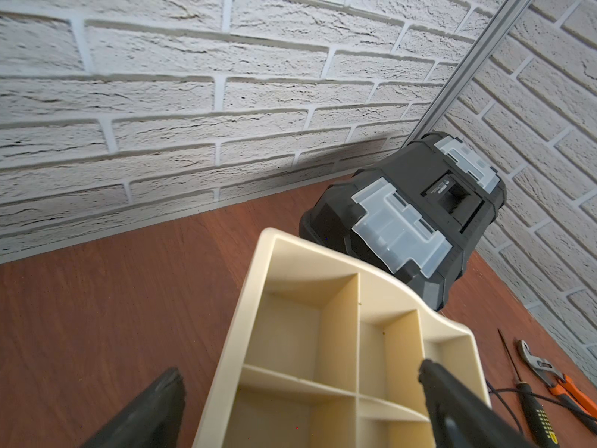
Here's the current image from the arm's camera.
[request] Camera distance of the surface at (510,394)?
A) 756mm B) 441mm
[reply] B
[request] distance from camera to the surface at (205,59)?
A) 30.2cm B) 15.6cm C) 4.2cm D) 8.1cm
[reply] A
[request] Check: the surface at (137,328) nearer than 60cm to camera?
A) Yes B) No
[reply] A
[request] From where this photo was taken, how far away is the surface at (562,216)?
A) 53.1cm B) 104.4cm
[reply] A
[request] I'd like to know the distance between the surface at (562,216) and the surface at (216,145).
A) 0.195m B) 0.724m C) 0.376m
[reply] B
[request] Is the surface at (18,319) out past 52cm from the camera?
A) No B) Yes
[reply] A
